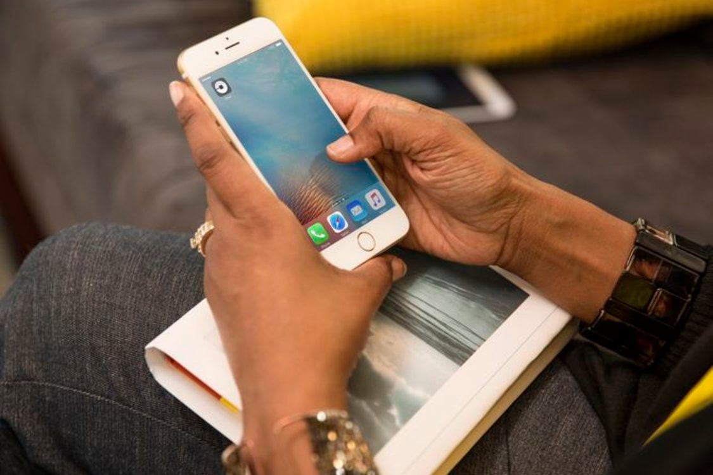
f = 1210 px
What is the depth value of the white iphone?

About 56.5 cm

Along the viewing direction, how far away is the spot at x=445, y=236?

About 57.3 cm

Tell me the distance from the viewpoint to the spot at x=85, y=354.

About 57.0 cm

How far is the spot at x=515, y=285 away from the white iphone at x=294, y=139?

About 12.5 cm

Camera-to-spot at x=276, y=99 range?

About 57.0 cm

Estimate the distance between the camera and the spot at x=515, y=285.

About 57.3 cm

Find the real distance, not the image one, between the spot at x=445, y=236 and the spot at x=276, y=99.

About 10.2 cm

